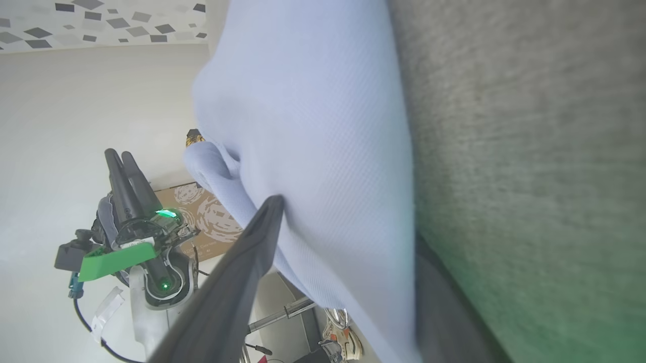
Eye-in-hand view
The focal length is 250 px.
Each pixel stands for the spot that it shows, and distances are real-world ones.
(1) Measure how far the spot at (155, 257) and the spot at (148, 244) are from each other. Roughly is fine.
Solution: It's about 2 centimeters.
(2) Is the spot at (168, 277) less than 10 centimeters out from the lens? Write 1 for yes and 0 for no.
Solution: 0
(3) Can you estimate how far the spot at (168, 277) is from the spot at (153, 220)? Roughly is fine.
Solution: Estimated: 8 centimeters.
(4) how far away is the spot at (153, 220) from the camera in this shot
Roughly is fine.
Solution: That's 32 centimeters.
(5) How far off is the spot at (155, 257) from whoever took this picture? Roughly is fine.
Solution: That's 31 centimeters.
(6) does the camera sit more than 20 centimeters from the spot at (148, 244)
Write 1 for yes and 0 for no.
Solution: 1
